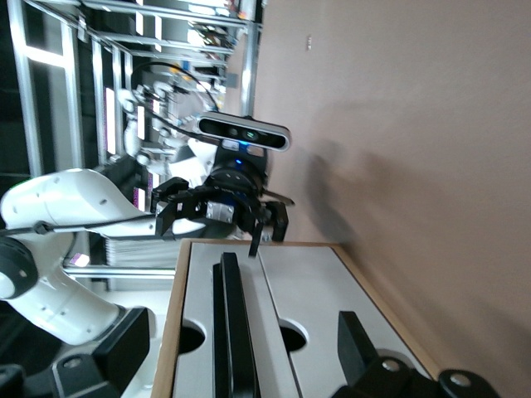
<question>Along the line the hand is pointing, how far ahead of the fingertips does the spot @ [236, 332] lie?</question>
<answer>around 4.6 cm</answer>
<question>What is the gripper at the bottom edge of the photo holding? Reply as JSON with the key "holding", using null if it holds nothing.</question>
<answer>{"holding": null}</answer>
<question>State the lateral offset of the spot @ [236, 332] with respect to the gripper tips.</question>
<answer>0.9 cm left</answer>
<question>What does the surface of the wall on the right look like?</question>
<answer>The wall is a plain brownish beige with soft, blurry shadows on it.</answer>
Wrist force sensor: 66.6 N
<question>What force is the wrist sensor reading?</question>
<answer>The wrist force sensor reads 66.6 N.</answer>
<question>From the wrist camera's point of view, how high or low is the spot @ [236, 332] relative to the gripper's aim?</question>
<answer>3.3 cm down</answer>
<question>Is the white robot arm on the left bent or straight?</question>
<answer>Bent</answer>
